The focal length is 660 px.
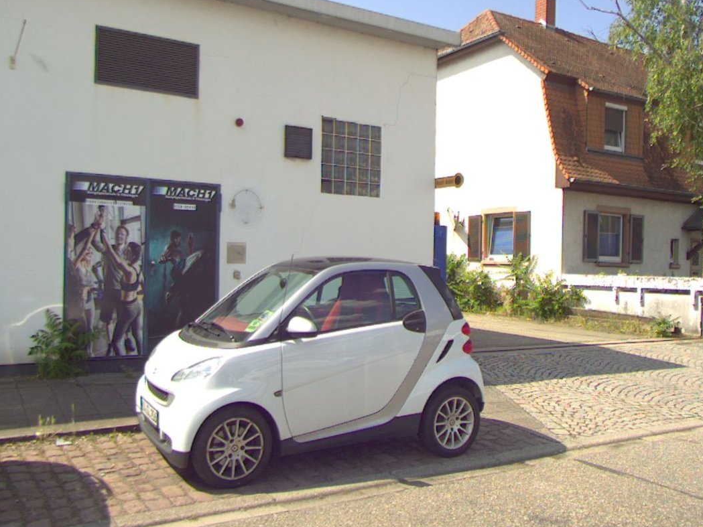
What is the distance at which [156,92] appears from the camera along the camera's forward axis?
7.90 meters

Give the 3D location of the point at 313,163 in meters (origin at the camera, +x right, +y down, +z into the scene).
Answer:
(-0.53, -1.31, 9.01)

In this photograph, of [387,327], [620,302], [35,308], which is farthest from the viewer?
[620,302]

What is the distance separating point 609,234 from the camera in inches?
777

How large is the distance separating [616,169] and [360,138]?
477 inches

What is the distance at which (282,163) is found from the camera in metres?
8.76

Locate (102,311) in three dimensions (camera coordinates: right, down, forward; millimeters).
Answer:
(-2893, 534, 7565)

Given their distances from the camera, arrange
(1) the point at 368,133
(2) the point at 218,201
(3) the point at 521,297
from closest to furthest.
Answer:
(2) the point at 218,201, (1) the point at 368,133, (3) the point at 521,297

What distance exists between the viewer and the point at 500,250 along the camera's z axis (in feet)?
65.8

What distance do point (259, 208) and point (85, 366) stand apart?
9.25ft

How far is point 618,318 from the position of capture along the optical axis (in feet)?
51.8

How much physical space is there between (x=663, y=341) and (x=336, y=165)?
24.9ft

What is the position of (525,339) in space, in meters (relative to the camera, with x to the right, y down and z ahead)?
(3.21, 1.34, 12.30)

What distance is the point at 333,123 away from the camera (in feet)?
30.6

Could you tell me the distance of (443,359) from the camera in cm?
541

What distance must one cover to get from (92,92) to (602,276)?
13389mm

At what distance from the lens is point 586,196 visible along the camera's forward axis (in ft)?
61.4

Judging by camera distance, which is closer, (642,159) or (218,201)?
(218,201)

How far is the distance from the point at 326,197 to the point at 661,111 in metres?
10.6

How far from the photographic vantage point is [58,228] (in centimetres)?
737

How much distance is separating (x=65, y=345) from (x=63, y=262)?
91 centimetres

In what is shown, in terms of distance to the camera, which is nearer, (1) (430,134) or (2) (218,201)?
(2) (218,201)

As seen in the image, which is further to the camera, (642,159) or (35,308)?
(642,159)
